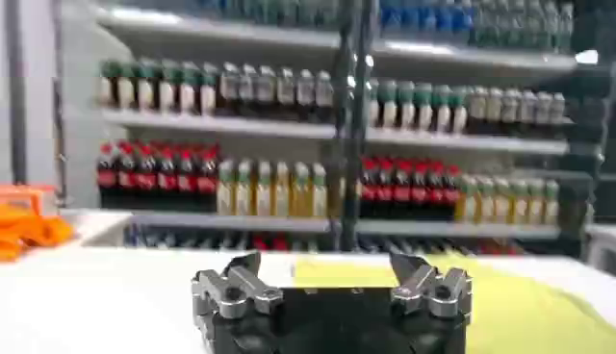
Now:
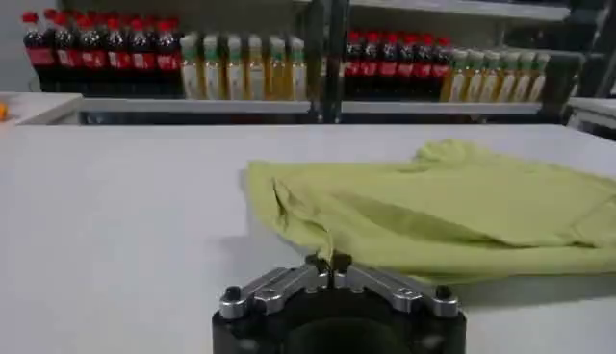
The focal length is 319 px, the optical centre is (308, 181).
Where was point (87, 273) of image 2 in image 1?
out of view
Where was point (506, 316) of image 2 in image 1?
out of view
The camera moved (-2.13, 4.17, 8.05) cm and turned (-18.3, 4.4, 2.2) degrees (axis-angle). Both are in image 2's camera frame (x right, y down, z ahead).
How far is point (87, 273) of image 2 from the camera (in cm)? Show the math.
Match in image 1: out of view, so can't triangulate
Depth ≈ 25.3 cm
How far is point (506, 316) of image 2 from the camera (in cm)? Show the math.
Match in image 1: out of view, so can't triangulate
Depth ≈ 23.8 cm
